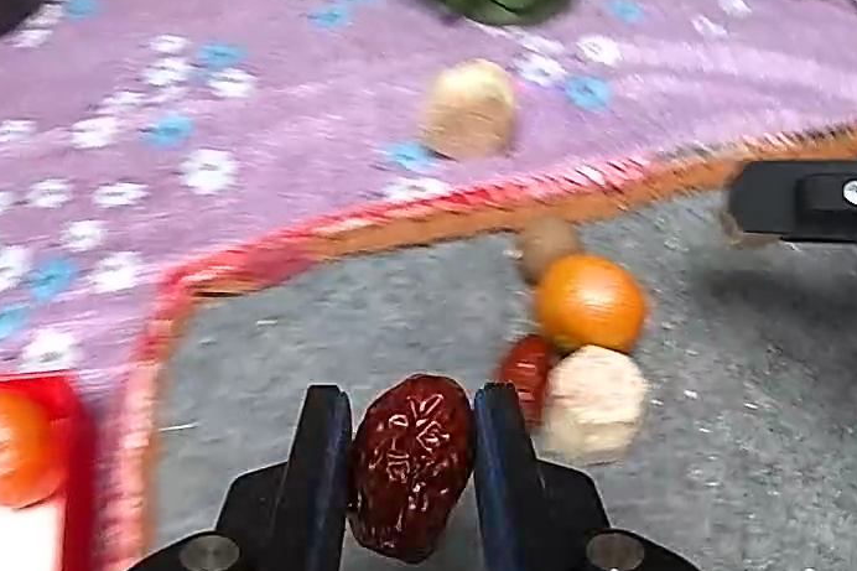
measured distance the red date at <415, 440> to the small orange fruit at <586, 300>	0.113 meters
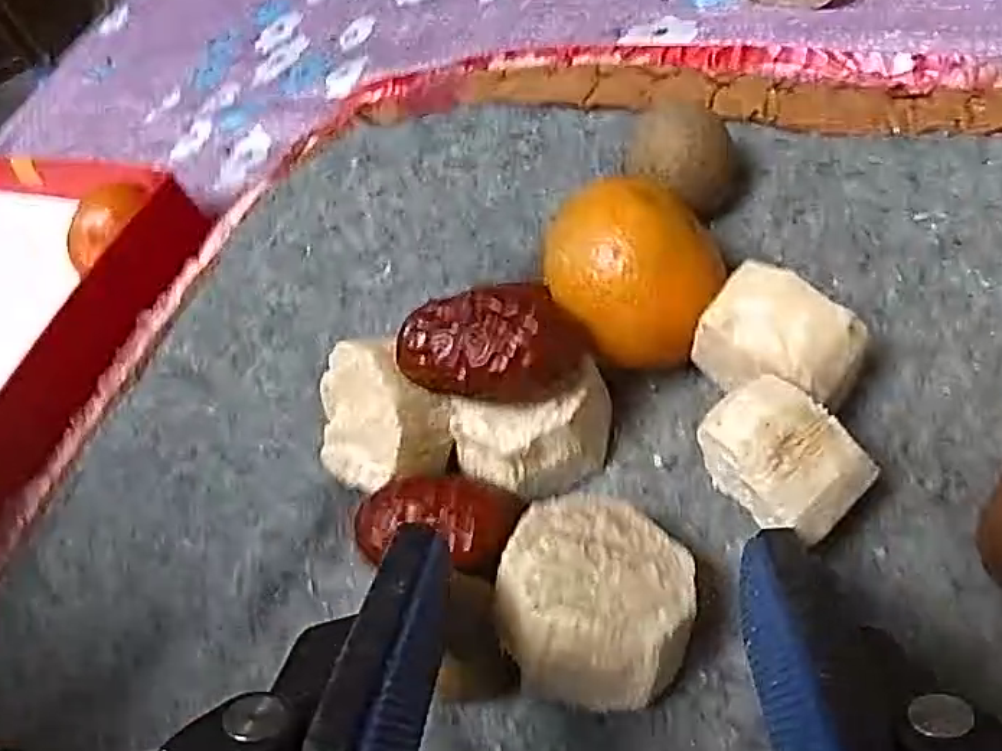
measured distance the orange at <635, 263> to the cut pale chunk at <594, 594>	0.053 meters
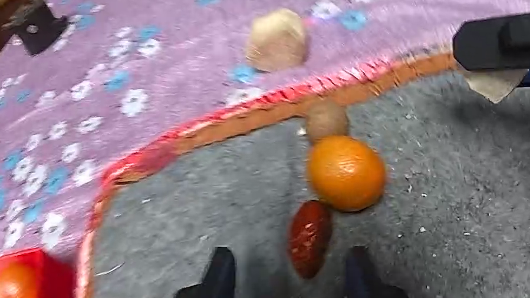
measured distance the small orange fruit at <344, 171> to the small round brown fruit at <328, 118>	0.036 meters
